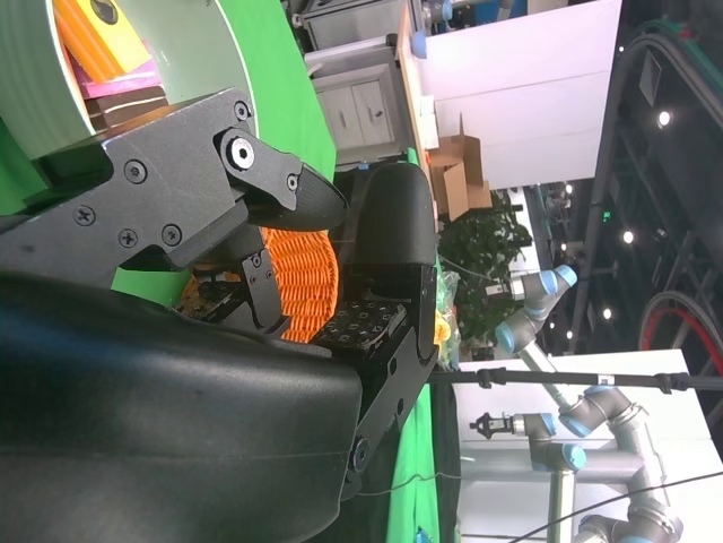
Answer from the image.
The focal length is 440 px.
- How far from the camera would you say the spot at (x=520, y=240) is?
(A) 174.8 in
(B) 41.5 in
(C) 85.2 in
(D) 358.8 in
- A
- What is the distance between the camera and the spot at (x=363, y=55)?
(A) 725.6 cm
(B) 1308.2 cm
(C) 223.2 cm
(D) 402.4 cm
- C
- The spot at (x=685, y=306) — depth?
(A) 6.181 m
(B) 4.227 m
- B
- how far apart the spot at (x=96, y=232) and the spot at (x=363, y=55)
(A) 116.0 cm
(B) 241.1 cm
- B
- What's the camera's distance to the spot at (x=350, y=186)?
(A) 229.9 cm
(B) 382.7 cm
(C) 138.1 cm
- C
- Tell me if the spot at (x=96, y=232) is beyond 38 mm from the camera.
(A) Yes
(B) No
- A
